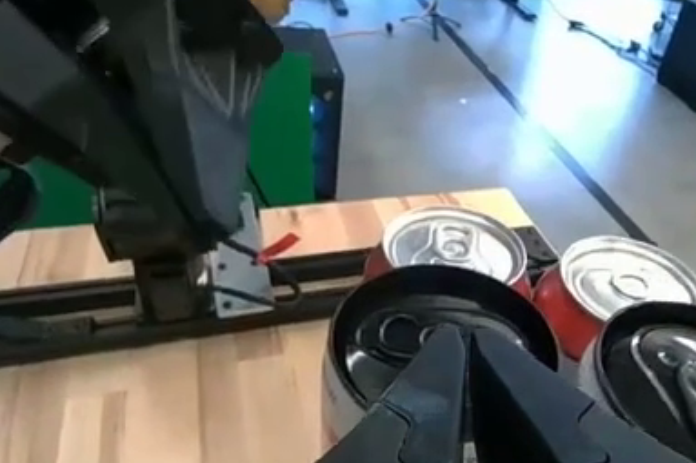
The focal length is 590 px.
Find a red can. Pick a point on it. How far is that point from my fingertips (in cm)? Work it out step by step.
Where the fingertips would meet: pixel (480, 358), depth: about 10.9 cm
Red can: pixel (438, 235), depth: about 22.5 cm
Ahead = object depth - fingertip depth = 22.5 - 10.9 = 11.6 cm
Right of the fingertips: about -0.5 cm
Down from the fingertips: about -2.7 cm
Distance = sqrt(ahead^2 + right^2 + down^2) = sqrt(11.6^2 + (-0.5)^2 + (-2.7)^2) = 11.9 cm
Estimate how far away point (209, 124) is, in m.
0.14
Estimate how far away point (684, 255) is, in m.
2.13
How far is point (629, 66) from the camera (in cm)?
359.4
